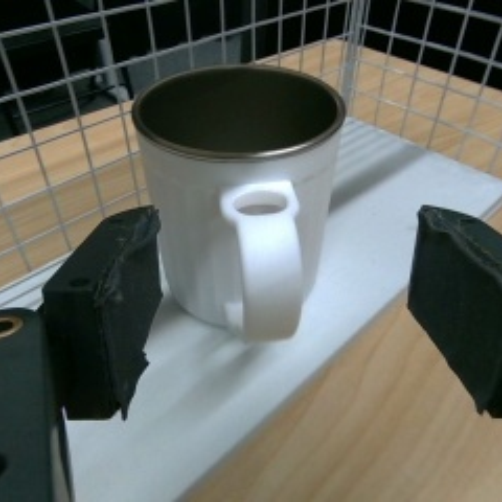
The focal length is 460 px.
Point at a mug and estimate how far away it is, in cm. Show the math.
Location: (237, 124)
Opposite edges: (202, 319), (246, 65)
Apparent size = √((246 − 202)² + (319 − 65)²) = 258 px
True size ≈ 12.3 cm
Distance from the camera = focal length × true size / apparent size = 460 × 12.3 / 258 = 21.9 cm
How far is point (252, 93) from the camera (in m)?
0.221
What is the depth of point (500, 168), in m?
0.369
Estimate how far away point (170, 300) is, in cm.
23.9
